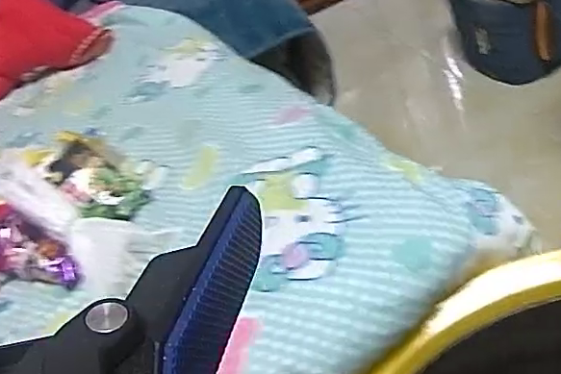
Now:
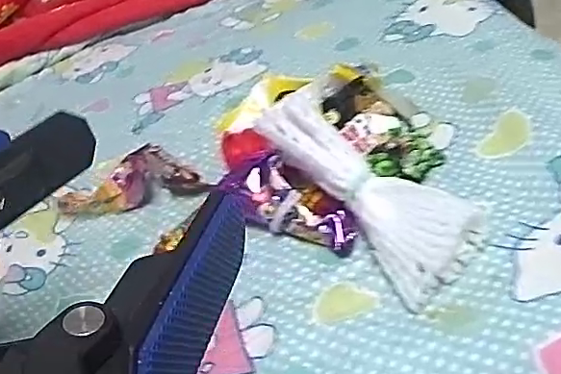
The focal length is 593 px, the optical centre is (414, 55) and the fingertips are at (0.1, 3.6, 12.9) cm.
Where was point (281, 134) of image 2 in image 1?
[14, 197]
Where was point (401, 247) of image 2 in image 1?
[97, 274]
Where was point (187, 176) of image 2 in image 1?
out of view
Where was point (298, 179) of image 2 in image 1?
[34, 232]
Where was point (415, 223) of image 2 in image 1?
[110, 253]
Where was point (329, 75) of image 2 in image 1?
[57, 141]
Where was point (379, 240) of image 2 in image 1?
[83, 272]
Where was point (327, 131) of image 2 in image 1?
[45, 188]
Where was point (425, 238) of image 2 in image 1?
[119, 265]
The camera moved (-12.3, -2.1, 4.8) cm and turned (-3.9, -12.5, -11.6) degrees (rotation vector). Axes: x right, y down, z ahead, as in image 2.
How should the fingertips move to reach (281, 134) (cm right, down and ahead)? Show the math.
Match in image 1: (14, 197)
Lens distortion: too large to triangulate
Estimated depth ~ 30.7 cm
Right of the camera ~ -7.0 cm
Down from the camera ~ 4.2 cm
Offset = (right, down, depth) - fingertips = (-7.0, 4.2, 30.7) - (0.1, 3.6, 12.9) = (-7.1, 0.6, 17.8) cm
If I closed now, would that point be between the fingertips? no
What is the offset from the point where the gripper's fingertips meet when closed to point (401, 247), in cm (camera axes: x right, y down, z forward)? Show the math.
Match in image 1: (97, 274)
Lens distortion: too large to triangulate
Estimated depth ~ 26.4 cm
Right of the camera ~ -0.6 cm
Down from the camera ~ 8.9 cm
Offset = (right, down, depth) - fingertips = (-0.6, 8.9, 26.4) - (0.1, 3.6, 12.9) = (-0.7, 5.3, 13.5) cm
If I closed now, would that point be between the fingertips? no
